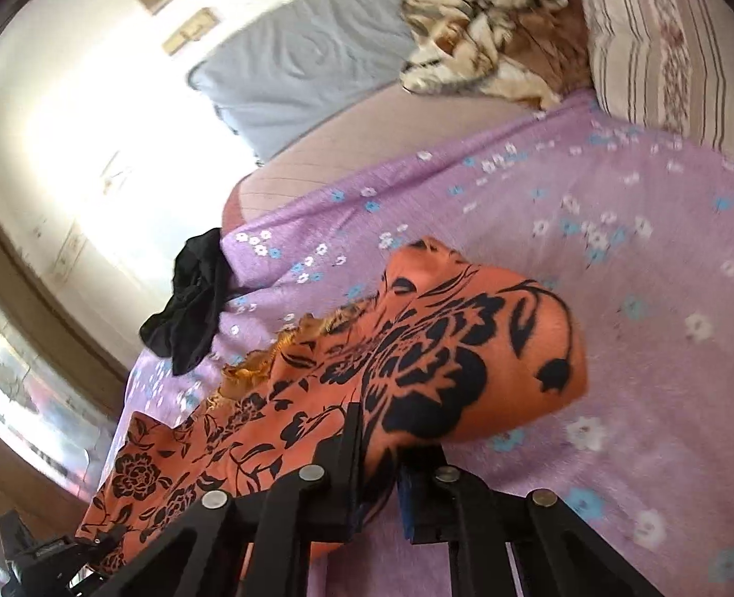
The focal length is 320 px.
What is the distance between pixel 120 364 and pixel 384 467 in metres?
1.341

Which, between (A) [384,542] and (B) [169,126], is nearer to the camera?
(A) [384,542]

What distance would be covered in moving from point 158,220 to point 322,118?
1.953 feet

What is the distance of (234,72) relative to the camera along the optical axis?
1.805 feet

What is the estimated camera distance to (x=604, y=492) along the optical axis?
0.106 meters

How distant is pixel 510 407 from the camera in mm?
76

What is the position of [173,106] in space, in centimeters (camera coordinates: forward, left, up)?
(63.0, 52.5, 53.6)

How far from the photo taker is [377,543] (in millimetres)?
152

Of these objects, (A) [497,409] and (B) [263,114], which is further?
(B) [263,114]

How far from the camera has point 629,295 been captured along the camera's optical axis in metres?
0.177

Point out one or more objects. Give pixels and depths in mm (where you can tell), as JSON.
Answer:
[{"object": "tan patterned cloth", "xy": [494, 45]}, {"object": "striped pillow", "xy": [680, 56]}, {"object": "grey pillow", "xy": [308, 61], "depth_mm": 549}]

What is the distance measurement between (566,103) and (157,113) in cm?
98.7

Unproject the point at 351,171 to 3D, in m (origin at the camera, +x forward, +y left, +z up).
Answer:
(0.526, 0.028, 0.223)

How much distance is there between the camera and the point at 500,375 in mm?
77

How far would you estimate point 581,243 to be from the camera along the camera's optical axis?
241 millimetres

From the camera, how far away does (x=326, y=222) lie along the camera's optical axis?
0.557 meters

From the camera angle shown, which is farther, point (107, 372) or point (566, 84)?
point (107, 372)

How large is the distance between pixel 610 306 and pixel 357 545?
0.796 feet
